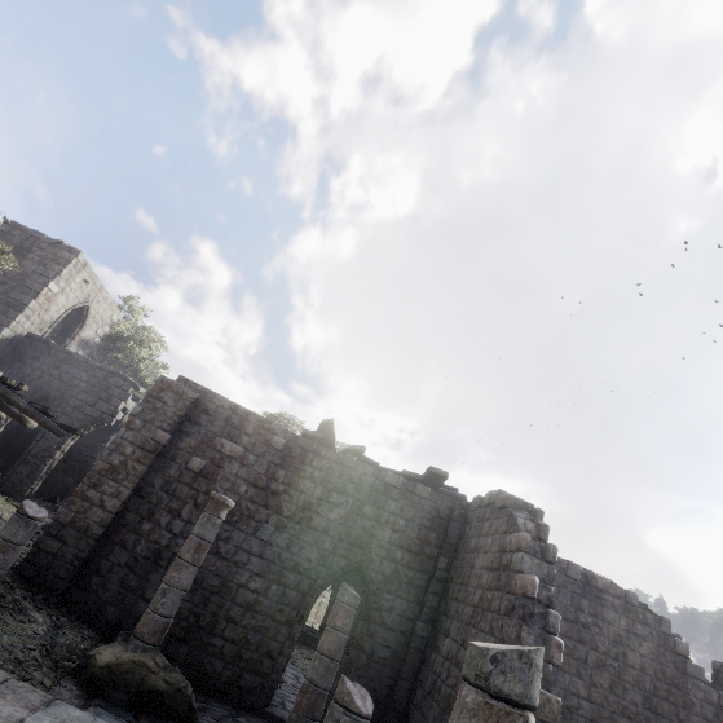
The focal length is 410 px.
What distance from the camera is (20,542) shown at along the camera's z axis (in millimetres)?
8276

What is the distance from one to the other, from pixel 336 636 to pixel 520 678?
22.7 feet

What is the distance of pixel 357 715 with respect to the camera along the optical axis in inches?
199

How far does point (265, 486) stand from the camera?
12.2 metres

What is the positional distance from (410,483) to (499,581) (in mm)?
4746

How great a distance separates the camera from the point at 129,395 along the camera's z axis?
19333 millimetres

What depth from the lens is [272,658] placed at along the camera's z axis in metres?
10.4

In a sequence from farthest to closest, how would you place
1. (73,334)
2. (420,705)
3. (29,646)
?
1. (73,334)
2. (420,705)
3. (29,646)

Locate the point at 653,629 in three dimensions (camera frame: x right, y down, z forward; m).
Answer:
(8.89, 8.20, 12.23)

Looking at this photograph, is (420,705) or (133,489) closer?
(420,705)

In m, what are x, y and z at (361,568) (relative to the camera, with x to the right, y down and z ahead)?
(0.01, 6.07, 11.73)

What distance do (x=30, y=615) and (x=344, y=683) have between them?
7649 mm

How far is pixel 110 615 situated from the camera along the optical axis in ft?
33.6

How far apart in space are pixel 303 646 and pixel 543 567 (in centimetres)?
1497

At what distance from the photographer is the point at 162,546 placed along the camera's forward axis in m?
11.0

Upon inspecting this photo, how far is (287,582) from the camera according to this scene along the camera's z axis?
11.2m

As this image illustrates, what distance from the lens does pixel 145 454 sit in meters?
11.7

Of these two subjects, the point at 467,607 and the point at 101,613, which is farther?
the point at 101,613

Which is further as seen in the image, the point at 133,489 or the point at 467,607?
the point at 133,489

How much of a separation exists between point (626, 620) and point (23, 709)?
579 inches

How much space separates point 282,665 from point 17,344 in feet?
62.4

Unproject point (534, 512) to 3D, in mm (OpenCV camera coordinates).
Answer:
(3957, 3504, 9296)

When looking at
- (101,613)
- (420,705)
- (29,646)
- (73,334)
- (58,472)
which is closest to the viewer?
(29,646)
